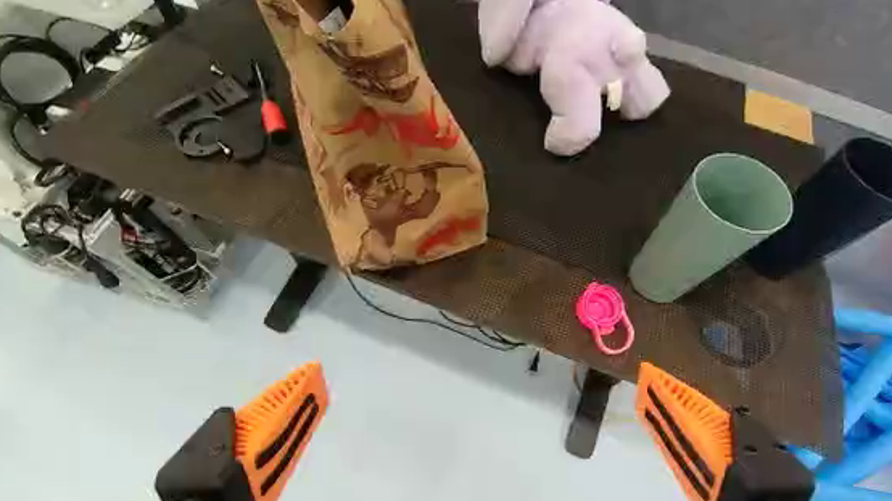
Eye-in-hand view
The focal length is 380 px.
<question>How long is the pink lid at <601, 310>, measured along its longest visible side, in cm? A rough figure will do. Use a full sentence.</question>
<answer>At full length, the pink lid at <601, 310> measures close to 9 cm.</answer>
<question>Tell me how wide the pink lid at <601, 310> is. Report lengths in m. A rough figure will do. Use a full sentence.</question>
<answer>In reality, the pink lid at <601, 310> is 0.05 m wide.</answer>
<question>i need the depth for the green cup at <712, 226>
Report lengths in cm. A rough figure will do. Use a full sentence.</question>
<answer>The green cup at <712, 226> lies at roughly 35 cm from the camera.</answer>
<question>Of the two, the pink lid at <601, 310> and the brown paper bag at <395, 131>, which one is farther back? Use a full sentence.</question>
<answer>When the pink lid at <601, 310> and the brown paper bag at <395, 131> are compared by camera distance, the farther is the pink lid.</answer>
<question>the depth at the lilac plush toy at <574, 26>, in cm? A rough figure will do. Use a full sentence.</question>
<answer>The camera is separated from the lilac plush toy at <574, 26> by 52 cm.</answer>
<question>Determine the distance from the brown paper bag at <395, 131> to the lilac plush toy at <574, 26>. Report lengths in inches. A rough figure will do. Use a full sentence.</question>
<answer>The distance from the brown paper bag at <395, 131> to the lilac plush toy at <574, 26> is 16 in.</answer>
